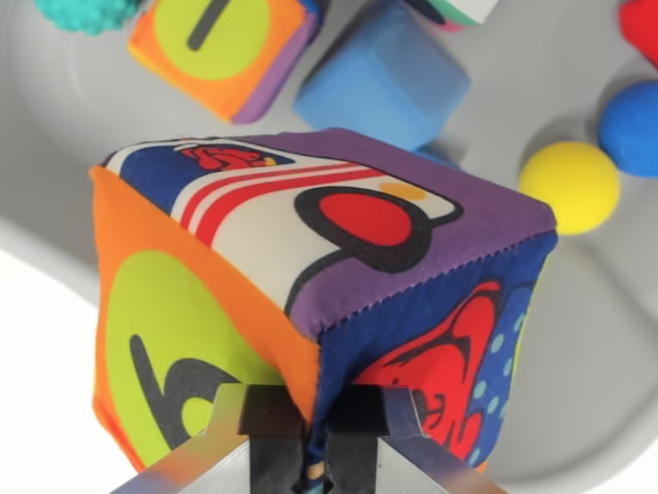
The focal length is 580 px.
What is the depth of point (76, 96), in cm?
40.8
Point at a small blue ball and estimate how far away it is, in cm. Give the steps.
Position in the image: (639, 125)
Endpoints: (638, 84), (638, 175)
Span in the image = 175 - 84 = 91 px
Actual span ≈ 5.8 cm
Depth = focal length · actual span / span in the image = 580 · 5.8 / 91 = 37.0 cm
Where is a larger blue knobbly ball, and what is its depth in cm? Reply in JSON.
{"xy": [91, 2], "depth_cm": 33.4}
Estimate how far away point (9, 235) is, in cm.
32.2
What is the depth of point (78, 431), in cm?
50.1
